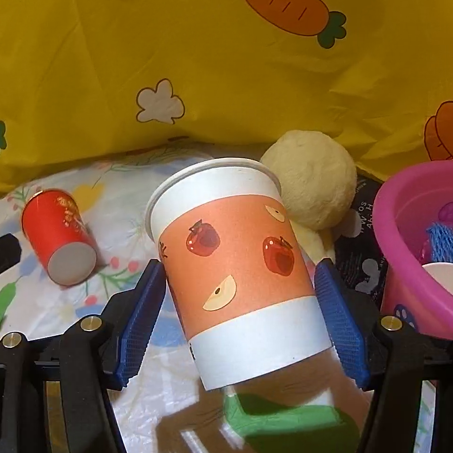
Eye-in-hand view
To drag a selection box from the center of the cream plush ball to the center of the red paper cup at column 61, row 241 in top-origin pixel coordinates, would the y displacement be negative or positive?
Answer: positive
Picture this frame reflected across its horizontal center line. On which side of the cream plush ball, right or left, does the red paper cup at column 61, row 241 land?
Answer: left
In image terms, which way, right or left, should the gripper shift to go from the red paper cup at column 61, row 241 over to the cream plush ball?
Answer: right
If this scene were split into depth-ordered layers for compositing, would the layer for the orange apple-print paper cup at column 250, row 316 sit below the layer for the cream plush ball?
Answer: no
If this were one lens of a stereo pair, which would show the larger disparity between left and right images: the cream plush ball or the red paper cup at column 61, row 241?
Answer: the red paper cup
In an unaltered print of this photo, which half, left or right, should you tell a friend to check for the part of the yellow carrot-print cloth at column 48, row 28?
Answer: left
